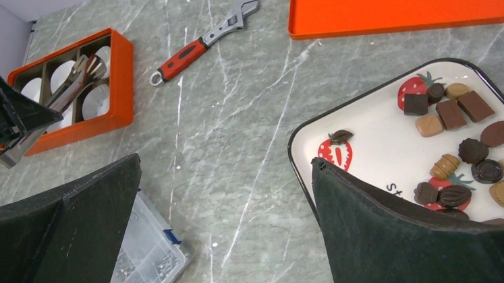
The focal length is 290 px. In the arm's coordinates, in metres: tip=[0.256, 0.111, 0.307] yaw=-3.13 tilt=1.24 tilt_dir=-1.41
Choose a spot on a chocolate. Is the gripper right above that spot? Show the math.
Chocolate: pixel (498, 133)
Going straight down, the gripper lands at: (315, 204)
Error right in the picture ≈ 0.218 m
Error up in the picture ≈ 0.072 m
Picture right, in the arm's axes = (cos(yaw), sin(yaw)) = (cos(-3.13), sin(-3.13)) = (-1.000, -0.012)
Picture up, in the arm's axes = (-sin(yaw), cos(yaw)) = (0.012, -1.000)
Move = error right · picture right + error up · picture up = 0.218 · (-1.000, -0.012) + 0.072 · (0.012, -1.000) = (-0.217, -0.075) m
Target = tip + move = (0.256, 0.111) + (-0.217, -0.075) = (0.039, 0.036) m
Distance to move = √((-0.217)² + (-0.075)²) = 0.230 m
Lined up (within 0.02 m)? 0.230 ≥ 0.02, so no
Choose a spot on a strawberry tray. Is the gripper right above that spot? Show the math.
Strawberry tray: pixel (387, 155)
Going straight down, the gripper lands at: (315, 204)
Error right in the picture ≈ 0.100 m
Error up in the picture ≈ 0.060 m
Picture right, in the arm's axes = (cos(yaw), sin(yaw)) = (cos(-3.13), sin(-3.13)) = (-1.000, -0.012)
Picture up, in the arm's axes = (-sin(yaw), cos(yaw)) = (0.012, -1.000)
Move = error right · picture right + error up · picture up = 0.100 · (-1.000, -0.012) + 0.060 · (0.012, -1.000) = (-0.099, -0.061) m
Target = tip + move = (0.256, 0.111) + (-0.099, -0.061) = (0.157, 0.050) m
Distance to move = √((-0.099)² + (-0.061)²) = 0.116 m
Lined up (within 0.02 m)? 0.116 ≥ 0.02, so no
